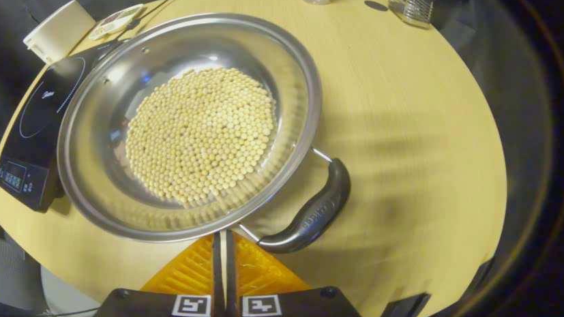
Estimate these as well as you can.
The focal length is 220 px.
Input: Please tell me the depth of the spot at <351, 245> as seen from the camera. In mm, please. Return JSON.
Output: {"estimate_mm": 186}
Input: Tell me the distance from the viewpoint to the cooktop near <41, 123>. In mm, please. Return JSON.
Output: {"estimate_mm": 177}
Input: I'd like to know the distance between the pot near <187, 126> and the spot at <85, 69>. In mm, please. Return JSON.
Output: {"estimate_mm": 243}
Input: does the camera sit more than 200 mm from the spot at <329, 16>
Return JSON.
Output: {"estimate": true}
